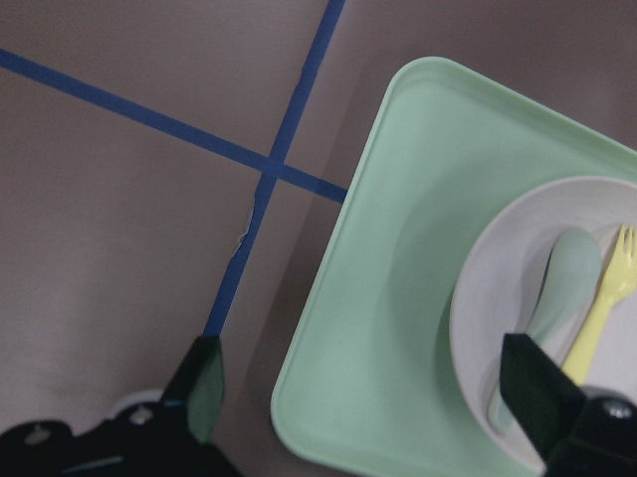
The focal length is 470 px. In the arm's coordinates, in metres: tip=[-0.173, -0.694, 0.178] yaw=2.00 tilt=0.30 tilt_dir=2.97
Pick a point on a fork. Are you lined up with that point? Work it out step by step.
Fork: at (618, 283)
Where the gripper would land: (314, 308)
Error right in the picture: about 0.202 m
Error up in the picture: about 0.011 m
Picture right, in the arm's axes = (cos(yaw), sin(yaw)) = (cos(2.00), sin(2.00)) = (-0.416, 0.909)
Picture up, in the arm's axes = (-sin(yaw), cos(yaw)) = (-0.909, -0.416)
Move = error right * picture right + error up * picture up = 0.202 * (-0.416, 0.909) + 0.011 * (-0.909, -0.416) = (-0.094, 0.179) m
New position = tip + move = (-0.173, -0.694) + (-0.094, 0.179) = (-0.267, -0.515) m
Distance to move = sqrt((-0.094)^2 + 0.179^2) = 0.202 m
Lined up (within 0.02 m)? 0.202 >= 0.02, so no
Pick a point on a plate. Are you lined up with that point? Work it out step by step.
Plate: at (499, 283)
Where the gripper would land: (314, 308)
Error right in the picture: about 0.119 m
Error up in the picture: about 0.013 m
Picture right, in the arm's axes = (cos(yaw), sin(yaw)) = (cos(2.00), sin(2.00)) = (-0.416, 0.909)
Picture up, in the arm's axes = (-sin(yaw), cos(yaw)) = (-0.909, -0.416)
Move = error right * picture right + error up * picture up = 0.119 * (-0.416, 0.909) + 0.013 * (-0.909, -0.416) = (-0.061, 0.103) m
New position = tip + move = (-0.173, -0.694) + (-0.061, 0.103) = (-0.234, -0.591) m
Distance to move = sqrt((-0.061)^2 + 0.103^2) = 0.120 m
Lined up (within 0.02 m)? 0.120 >= 0.02, so no
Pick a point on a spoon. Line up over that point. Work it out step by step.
Spoon: at (573, 267)
Where the gripper would land: (314, 308)
Error right in the picture: about 0.164 m
Error up in the picture: about 0.023 m
Picture right, in the arm's axes = (cos(yaw), sin(yaw)) = (cos(2.00), sin(2.00)) = (-0.416, 0.909)
Picture up, in the arm's axes = (-sin(yaw), cos(yaw)) = (-0.909, -0.416)
Move = error right * picture right + error up * picture up = 0.164 * (-0.416, 0.909) + 0.023 * (-0.909, -0.416) = (-0.089, 0.140) m
New position = tip + move = (-0.173, -0.694) + (-0.089, 0.140) = (-0.262, -0.554) m
Distance to move = sqrt((-0.089)^2 + 0.140^2) = 0.166 m
Lined up to begin with (within 0.02 m)? 0.166 >= 0.02, so no
